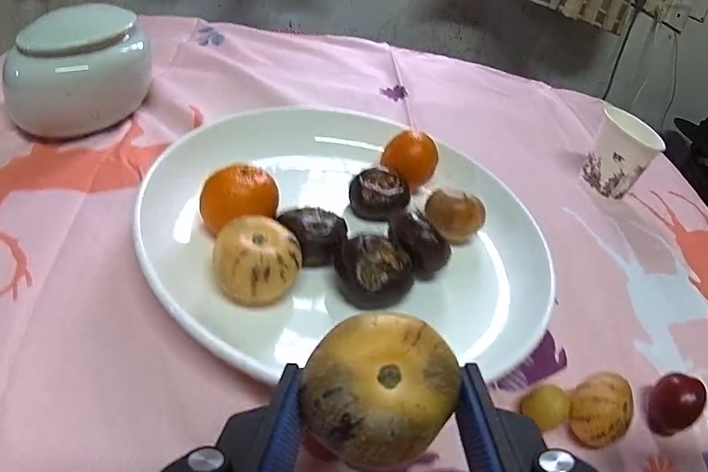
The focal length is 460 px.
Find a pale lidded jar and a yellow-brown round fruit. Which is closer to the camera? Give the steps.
Pale lidded jar: at (78, 70), depth ≈ 26.7 cm
Yellow-brown round fruit: at (380, 388), depth ≈ 10.1 cm
Comparison: 10.1 < 26.7
Answer: yellow-brown round fruit
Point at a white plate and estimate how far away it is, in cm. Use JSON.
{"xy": [483, 306], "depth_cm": 27.6}
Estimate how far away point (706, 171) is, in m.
1.114
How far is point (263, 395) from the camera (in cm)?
20.5
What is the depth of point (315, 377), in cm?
10.6
